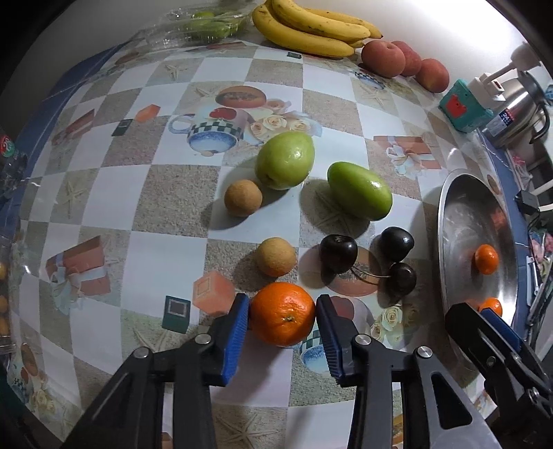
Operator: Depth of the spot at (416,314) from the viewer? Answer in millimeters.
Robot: ~156 millimeters
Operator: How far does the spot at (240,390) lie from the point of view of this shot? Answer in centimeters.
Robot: ~12.4 centimeters
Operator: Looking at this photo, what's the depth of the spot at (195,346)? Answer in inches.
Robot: ~2.8 inches
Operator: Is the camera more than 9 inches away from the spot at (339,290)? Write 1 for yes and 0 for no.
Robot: 0
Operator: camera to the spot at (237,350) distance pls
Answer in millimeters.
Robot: ~84 millimeters
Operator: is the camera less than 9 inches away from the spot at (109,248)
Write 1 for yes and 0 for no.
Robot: 1
